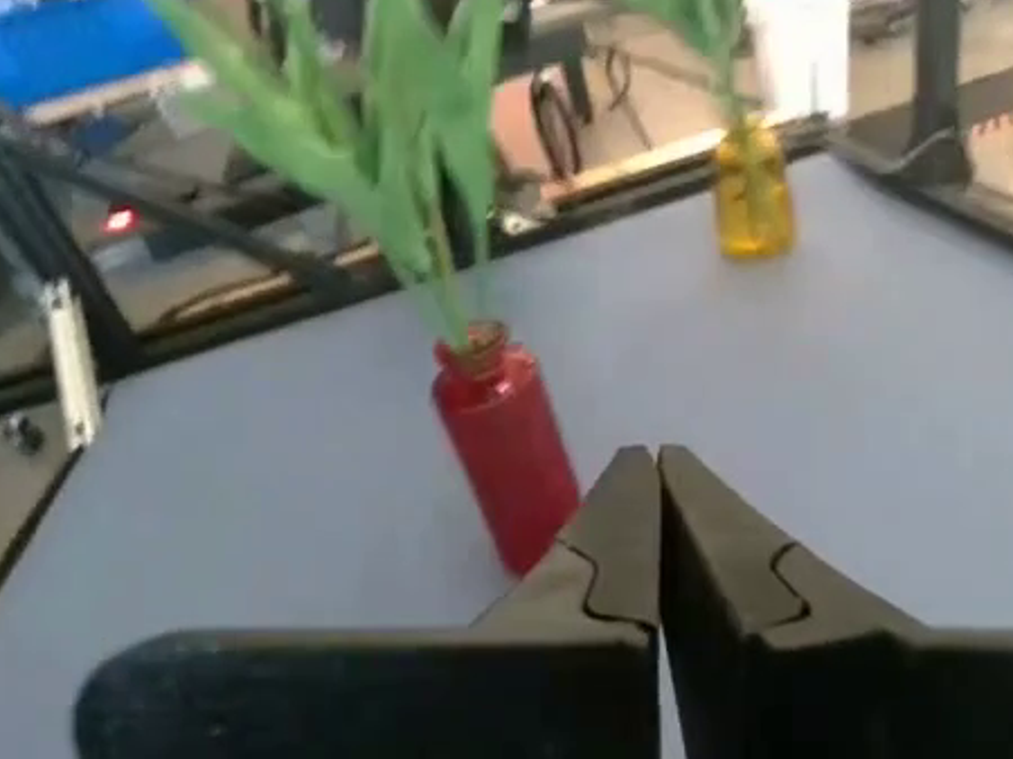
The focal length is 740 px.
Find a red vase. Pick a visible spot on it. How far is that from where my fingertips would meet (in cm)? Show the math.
Where the fingertips would meet: pixel (659, 484), depth: about 10.9 cm
Red vase: pixel (489, 388), depth: about 32.6 cm
Ahead = object depth - fingertip depth = 32.6 - 10.9 = 21.7 cm
Right of the fingertips: about -5.4 cm
Down from the fingertips: about -0.6 cm
Distance = sqrt(ahead^2 + right^2 + down^2) = sqrt(21.7^2 + (-5.4)^2 + (-0.6)^2) = 22.4 cm
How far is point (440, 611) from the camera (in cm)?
35.8
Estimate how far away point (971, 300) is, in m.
0.473
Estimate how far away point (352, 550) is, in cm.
40.8
